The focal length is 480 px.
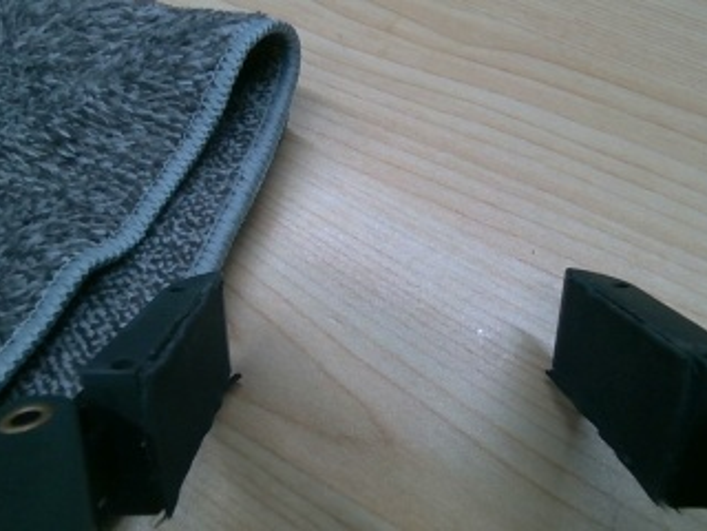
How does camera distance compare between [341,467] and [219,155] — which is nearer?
[341,467]

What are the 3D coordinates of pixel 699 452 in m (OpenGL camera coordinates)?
(0.047, -0.026, -0.065)

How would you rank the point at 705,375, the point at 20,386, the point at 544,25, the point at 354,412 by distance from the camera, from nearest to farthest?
1. the point at 705,375
2. the point at 20,386
3. the point at 354,412
4. the point at 544,25

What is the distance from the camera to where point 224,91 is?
0.391 ft

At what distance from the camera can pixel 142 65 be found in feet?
0.42

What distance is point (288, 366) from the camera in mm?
113

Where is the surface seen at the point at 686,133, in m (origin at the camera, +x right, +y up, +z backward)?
(0.099, 0.039, -0.143)

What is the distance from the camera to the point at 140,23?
13.4 centimetres

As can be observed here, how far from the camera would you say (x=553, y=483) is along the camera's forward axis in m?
0.10

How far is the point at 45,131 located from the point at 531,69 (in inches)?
5.77

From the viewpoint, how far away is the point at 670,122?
0.475 ft

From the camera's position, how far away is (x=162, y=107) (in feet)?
0.41

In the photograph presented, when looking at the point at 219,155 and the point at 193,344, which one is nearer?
the point at 193,344

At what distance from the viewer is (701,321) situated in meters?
0.12

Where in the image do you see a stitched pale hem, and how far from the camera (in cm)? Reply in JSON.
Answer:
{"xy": [160, 189], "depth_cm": 11.7}

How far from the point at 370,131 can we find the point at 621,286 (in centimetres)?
8.8

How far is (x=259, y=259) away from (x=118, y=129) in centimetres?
5.0
